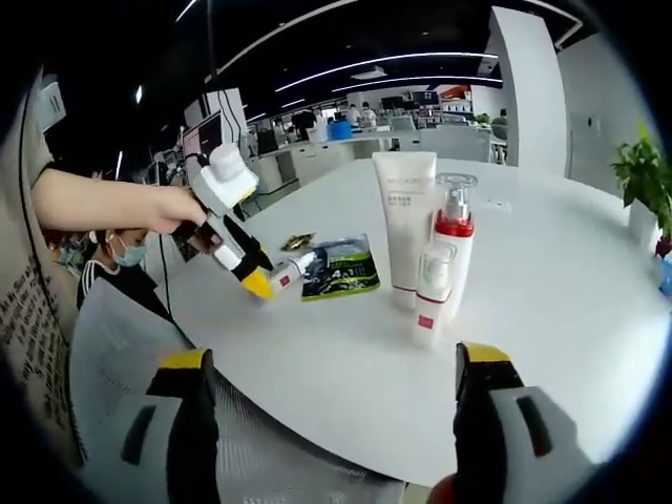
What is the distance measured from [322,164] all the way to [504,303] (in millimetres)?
2803

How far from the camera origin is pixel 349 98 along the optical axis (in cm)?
462.9

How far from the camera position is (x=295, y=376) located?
8.28 inches

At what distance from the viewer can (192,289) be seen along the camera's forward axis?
391 millimetres

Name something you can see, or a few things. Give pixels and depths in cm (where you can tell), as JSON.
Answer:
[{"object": "tall white tube", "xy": [403, 226], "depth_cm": 20.8}, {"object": "small white bottle", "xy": [428, 296], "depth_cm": 16.6}, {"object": "mesh chair", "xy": [126, 348]}, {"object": "potted plant", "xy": [646, 173]}, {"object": "red collar", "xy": [454, 226], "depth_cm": 17.1}]

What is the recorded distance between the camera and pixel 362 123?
4.402m

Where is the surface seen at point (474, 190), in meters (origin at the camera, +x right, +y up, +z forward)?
(0.414, 0.179, 0.543)

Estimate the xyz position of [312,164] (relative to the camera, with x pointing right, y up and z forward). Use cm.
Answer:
(-29.8, 117.4, 283.0)

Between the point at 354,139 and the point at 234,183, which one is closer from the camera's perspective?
the point at 234,183

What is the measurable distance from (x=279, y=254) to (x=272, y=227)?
155mm

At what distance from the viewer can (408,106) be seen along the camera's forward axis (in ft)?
12.731

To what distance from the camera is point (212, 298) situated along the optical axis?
35.3 cm

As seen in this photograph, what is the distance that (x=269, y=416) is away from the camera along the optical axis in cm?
17.1

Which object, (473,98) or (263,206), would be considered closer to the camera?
(263,206)

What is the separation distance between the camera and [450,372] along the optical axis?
0.175 m

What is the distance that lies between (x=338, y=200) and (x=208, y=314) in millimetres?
468

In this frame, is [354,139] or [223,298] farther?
[354,139]

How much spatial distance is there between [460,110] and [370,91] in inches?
89.95
